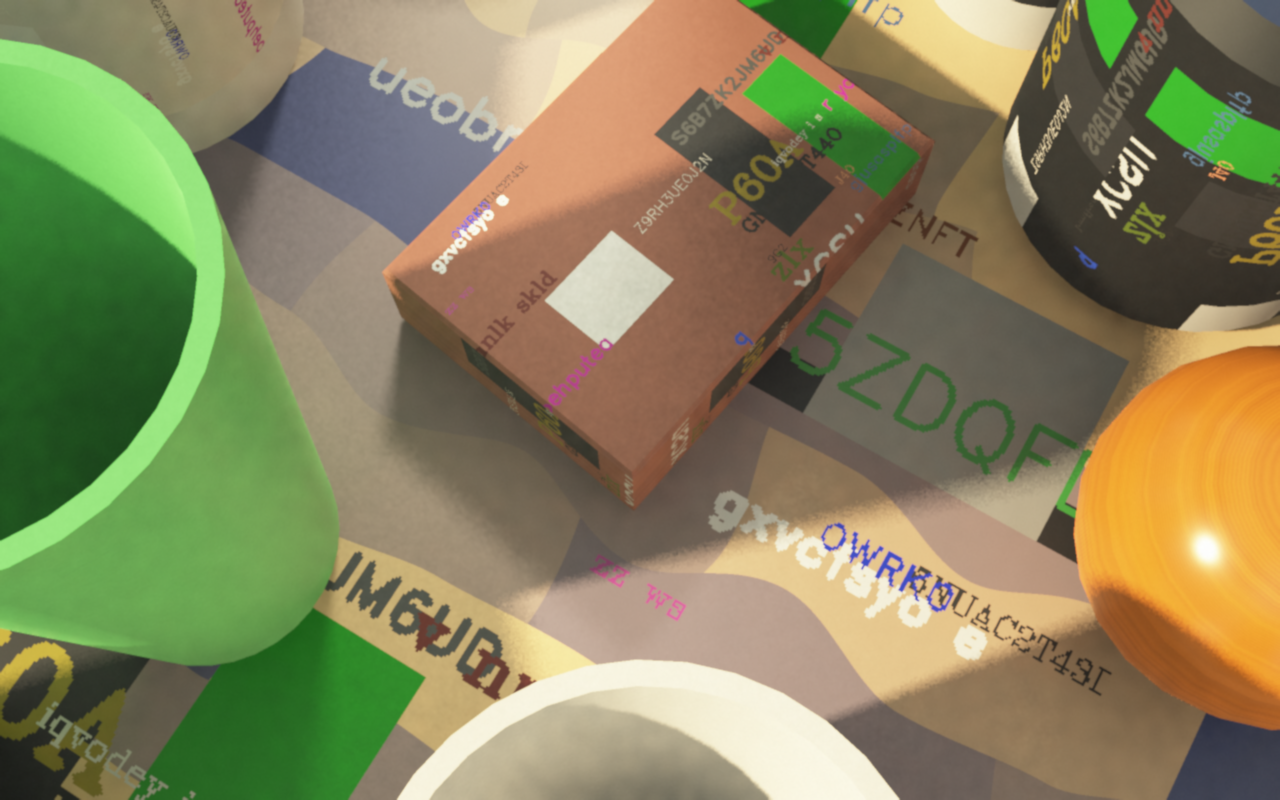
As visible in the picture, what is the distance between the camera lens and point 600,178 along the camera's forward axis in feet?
0.86

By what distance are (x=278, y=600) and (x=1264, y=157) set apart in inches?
6.55

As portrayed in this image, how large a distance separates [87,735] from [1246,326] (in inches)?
8.75

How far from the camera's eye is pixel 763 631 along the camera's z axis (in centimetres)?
25.7

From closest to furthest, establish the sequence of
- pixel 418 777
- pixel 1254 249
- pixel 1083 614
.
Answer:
pixel 418 777, pixel 1254 249, pixel 1083 614

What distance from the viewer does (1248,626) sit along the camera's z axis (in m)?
0.21

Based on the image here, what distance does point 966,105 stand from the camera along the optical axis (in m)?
0.29

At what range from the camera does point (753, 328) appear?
251 mm

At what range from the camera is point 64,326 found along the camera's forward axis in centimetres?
22.3

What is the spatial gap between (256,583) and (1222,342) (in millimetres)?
182

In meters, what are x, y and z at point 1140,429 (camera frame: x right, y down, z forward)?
(0.078, 0.005, 0.225)

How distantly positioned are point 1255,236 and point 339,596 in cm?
16.7

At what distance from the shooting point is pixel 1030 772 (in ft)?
0.81

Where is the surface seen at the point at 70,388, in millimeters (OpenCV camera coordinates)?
(-93, -2, 236)

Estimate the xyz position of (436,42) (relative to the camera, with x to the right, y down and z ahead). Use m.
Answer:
(-0.042, -0.074, 0.297)

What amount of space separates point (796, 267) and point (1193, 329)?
7.7 cm

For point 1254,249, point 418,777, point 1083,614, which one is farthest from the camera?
point 1083,614

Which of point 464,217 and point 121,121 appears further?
point 464,217

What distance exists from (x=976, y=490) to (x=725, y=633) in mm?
54

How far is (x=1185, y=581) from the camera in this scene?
0.696 ft

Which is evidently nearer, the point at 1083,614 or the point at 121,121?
the point at 121,121

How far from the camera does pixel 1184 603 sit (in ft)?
0.70
